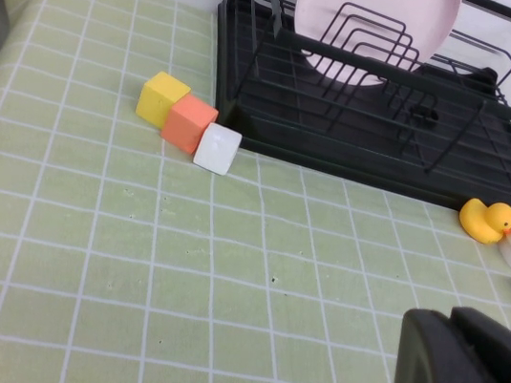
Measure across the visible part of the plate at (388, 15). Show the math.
Real size ~ 18.0 cm
Opposite edges: (294, 19), (456, 19)
Size in pixels = 456 - 294 = 162 px
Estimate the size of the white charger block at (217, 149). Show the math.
Real size ~ 4.1 cm
Opposite edges: (209, 169), (226, 128)
Size in pixels = sqrt((226 - 209)**2 + (169 - 128)**2) = 44 px
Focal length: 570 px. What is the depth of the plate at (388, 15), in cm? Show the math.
Distance = focal length * real size / size in pixels = 570 * 18.0 / 162 = 63.3 cm
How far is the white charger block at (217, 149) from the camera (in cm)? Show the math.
Distance = focal length * real size / size in pixels = 570 * 4.1 / 44 = 53.1 cm
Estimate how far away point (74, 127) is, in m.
0.515
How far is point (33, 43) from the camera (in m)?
0.577
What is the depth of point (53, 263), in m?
0.411
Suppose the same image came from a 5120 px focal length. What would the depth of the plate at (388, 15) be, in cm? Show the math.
Distance = focal length * real size / size in pixels = 5120 * 18.0 / 162 = 568.9 cm
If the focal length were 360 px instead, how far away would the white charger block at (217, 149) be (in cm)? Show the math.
Distance = focal length * real size / size in pixels = 360 * 4.1 / 44 = 33.5 cm
